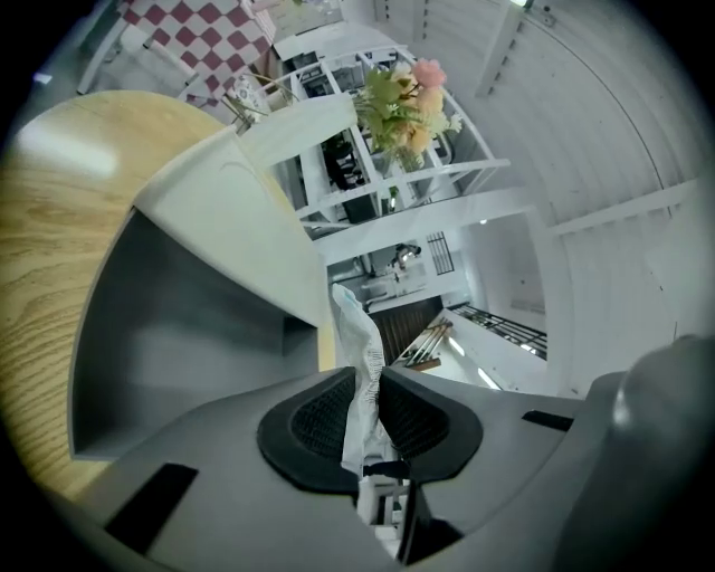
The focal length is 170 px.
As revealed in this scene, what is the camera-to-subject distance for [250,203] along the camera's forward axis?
0.499 ft

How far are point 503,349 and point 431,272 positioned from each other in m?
4.234

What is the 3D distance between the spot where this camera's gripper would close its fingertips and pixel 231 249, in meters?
0.143

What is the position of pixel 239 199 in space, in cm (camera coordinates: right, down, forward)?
(-12.1, -8.5, 13.6)

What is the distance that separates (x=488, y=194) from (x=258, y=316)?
6.229 ft

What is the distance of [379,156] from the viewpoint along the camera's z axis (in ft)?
3.714

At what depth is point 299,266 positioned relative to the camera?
22.6cm

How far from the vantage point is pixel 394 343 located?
13.093ft

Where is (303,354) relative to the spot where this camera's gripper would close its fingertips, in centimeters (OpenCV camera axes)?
(-9.0, 4.4, 11.3)

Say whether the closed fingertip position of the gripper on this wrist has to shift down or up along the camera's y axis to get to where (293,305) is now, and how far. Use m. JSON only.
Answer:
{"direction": "up", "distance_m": 0.030}

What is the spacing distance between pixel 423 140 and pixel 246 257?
0.290 m

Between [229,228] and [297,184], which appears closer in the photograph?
[229,228]

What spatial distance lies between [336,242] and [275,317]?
129.0 cm

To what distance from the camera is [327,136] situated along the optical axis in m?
0.208

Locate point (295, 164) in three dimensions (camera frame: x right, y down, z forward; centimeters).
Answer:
(-80.5, -146.7, 173.2)

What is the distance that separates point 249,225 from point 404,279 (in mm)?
6746

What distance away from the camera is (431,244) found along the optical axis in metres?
6.711

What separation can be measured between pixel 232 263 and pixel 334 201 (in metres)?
1.017

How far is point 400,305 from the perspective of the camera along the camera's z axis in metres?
3.403

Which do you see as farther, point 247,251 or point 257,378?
point 257,378

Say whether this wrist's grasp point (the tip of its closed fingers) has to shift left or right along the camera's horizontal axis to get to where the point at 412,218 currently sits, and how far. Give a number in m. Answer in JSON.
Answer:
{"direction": "right", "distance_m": 0.426}

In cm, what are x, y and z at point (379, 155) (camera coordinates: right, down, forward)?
(13.4, -100.5, 112.7)

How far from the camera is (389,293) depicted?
3.814m

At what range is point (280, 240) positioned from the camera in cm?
19.5

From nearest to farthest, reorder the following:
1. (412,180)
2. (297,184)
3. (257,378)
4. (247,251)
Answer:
1. (247,251)
2. (257,378)
3. (412,180)
4. (297,184)

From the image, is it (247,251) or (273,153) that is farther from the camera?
(273,153)

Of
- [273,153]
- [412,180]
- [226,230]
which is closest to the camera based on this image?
[226,230]
